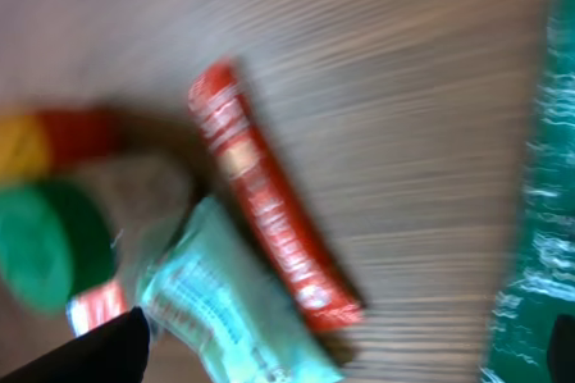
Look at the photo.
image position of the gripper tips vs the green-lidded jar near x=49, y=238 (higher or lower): lower
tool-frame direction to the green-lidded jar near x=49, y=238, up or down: down
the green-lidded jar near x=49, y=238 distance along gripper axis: 8.2cm
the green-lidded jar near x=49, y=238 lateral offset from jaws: left by 13.2cm
